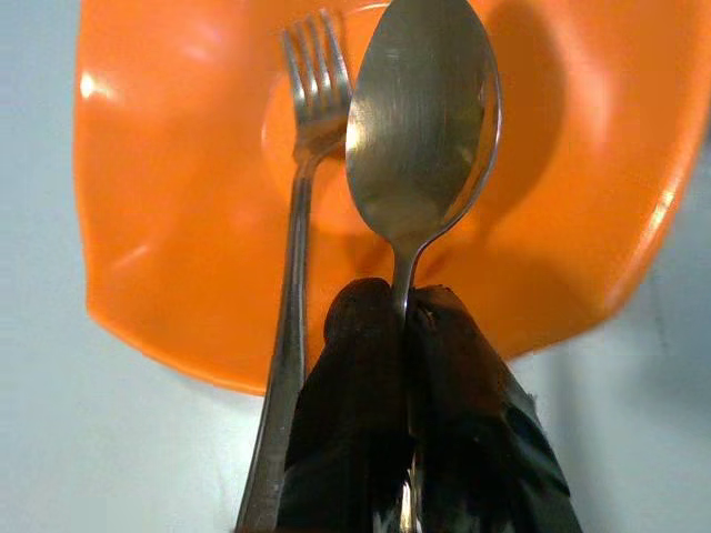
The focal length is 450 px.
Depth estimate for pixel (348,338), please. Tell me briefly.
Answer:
The distance between the lens and pixel (348,338) is 76 millimeters.
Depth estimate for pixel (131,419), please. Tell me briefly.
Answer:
The distance between the lens and pixel (131,419) is 215 millimeters.
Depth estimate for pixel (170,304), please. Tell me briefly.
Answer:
The distance between the lens and pixel (170,304) is 151 millimeters.
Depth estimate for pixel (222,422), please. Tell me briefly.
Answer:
The distance between the lens and pixel (222,422) is 192 millimeters.
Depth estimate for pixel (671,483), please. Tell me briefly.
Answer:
The distance between the lens and pixel (671,483) is 128 millimeters.
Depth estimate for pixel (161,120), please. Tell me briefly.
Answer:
The distance between the lens and pixel (161,120) is 170 millimeters.
